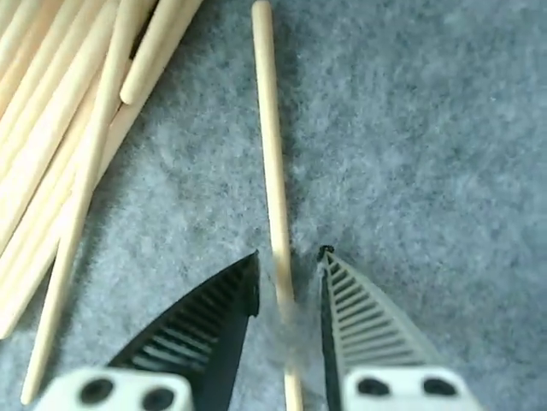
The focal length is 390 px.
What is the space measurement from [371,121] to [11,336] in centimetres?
16.4

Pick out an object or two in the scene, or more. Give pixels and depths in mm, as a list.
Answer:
- single chopstick (269, 163): 124 mm

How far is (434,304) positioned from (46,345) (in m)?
0.148

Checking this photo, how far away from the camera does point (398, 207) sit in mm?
124

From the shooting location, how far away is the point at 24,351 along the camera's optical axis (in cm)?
15.9

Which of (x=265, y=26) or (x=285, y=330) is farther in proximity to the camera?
(x=285, y=330)

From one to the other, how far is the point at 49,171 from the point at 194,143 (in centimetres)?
5.3

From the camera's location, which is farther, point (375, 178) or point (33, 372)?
point (33, 372)

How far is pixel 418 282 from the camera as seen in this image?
128mm

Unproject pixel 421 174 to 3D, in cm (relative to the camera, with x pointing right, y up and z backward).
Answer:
(4.6, 0.9, -12.0)

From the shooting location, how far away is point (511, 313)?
0.413 feet

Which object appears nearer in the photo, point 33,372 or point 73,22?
point 73,22

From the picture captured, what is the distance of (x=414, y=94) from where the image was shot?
115 millimetres

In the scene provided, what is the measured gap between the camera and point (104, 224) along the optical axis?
0.140m

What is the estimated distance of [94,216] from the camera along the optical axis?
0.140 m

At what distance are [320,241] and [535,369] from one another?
0.084 m

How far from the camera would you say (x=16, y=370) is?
0.162 m

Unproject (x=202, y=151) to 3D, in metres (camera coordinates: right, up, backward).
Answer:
(-0.024, 0.018, -0.129)
